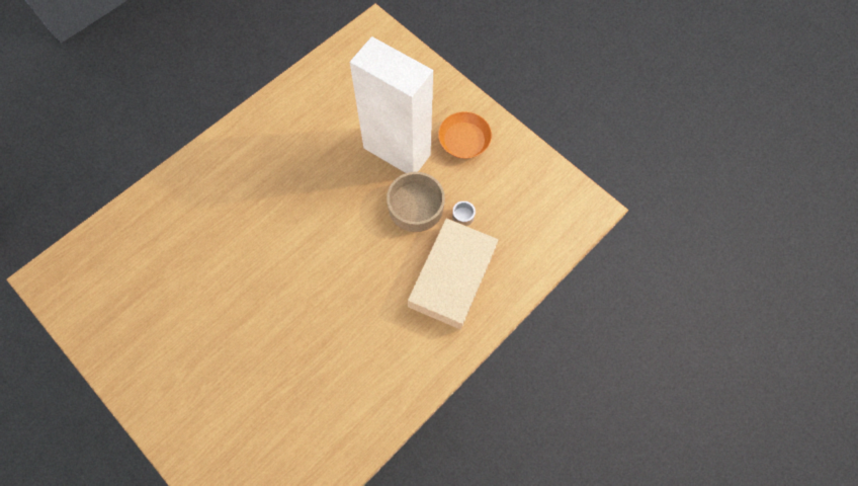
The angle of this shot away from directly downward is 22°.
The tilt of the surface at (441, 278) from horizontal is 0°.
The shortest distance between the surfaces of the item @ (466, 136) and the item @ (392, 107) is 19 mm.
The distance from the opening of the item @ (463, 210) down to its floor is 18 mm.
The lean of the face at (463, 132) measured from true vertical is 90°.
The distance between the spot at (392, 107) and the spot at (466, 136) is 206 mm.
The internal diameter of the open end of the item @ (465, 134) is 84 mm.
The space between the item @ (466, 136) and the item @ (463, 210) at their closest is 76 mm.
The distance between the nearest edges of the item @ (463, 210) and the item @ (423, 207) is 15 mm.
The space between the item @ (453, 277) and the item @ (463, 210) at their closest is 11 mm.
